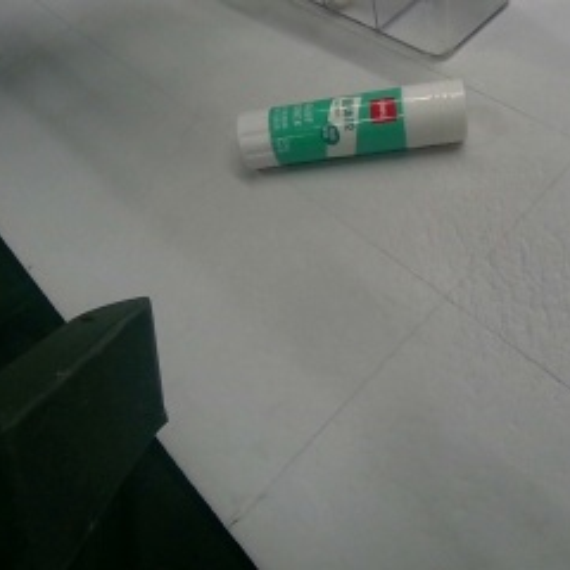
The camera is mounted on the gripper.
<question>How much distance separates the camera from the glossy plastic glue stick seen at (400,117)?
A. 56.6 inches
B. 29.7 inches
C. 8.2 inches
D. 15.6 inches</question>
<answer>C. 8.2 inches</answer>
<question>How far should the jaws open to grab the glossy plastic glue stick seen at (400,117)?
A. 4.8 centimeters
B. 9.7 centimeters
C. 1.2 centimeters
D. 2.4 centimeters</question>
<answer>D. 2.4 centimeters</answer>
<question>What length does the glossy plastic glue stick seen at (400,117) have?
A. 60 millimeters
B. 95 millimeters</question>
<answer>B. 95 millimeters</answer>
